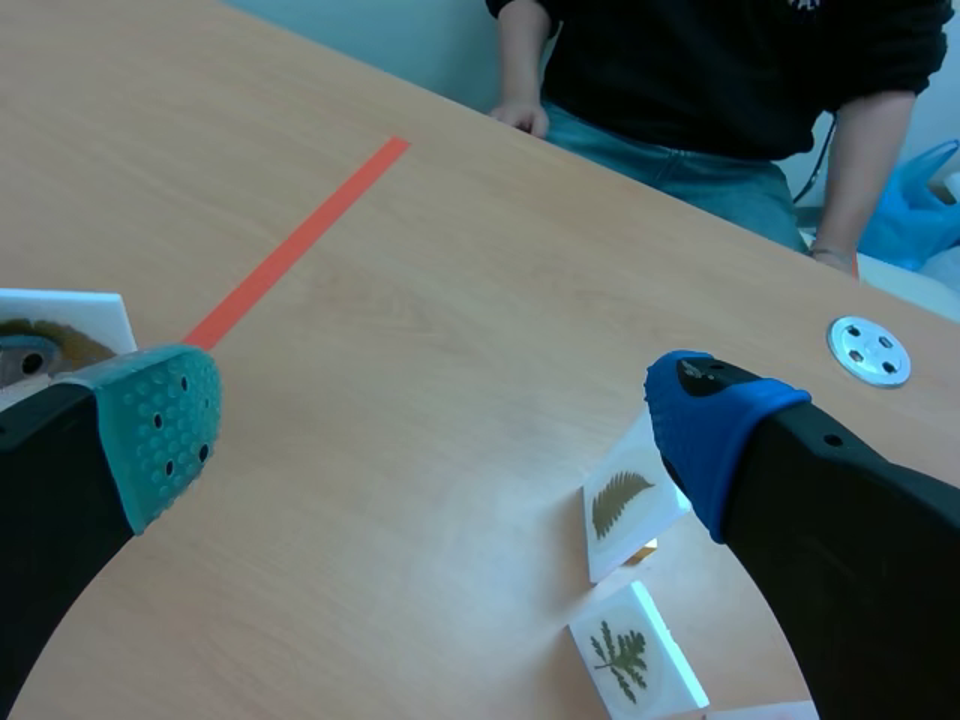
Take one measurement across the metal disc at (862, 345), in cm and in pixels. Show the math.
Physical size ≈ 7.6 cm
Edges: (833, 324), (906, 379)
Size in pixels = √((906 - 833)² + (379 - 324)²) = 91 px
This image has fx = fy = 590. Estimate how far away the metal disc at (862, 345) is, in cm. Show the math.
Distance from the camera = focal length · physical size / size in pixels = 590 · 7.6 / 91 = 49.3 cm
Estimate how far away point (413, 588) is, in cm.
33.3
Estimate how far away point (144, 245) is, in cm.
43.2
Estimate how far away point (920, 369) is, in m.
0.524
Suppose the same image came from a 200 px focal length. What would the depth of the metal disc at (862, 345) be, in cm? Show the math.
Distance from the camera = focal length · physical size / size in pixels = 200 · 7.6 / 91 = 16.7 cm
